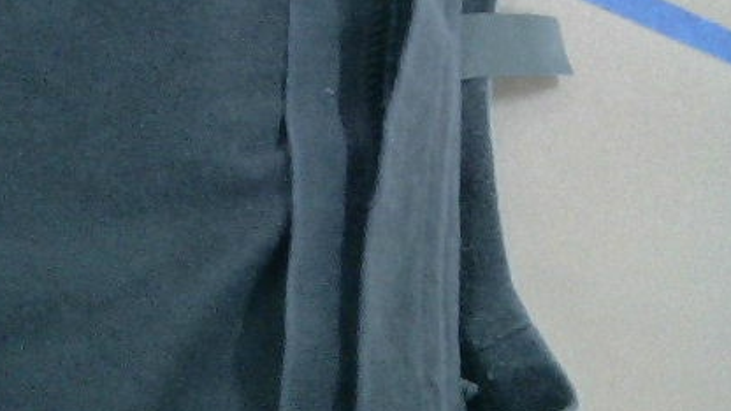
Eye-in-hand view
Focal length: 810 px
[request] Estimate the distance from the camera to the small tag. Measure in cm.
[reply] 20.4
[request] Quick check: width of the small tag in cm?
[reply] 1.6
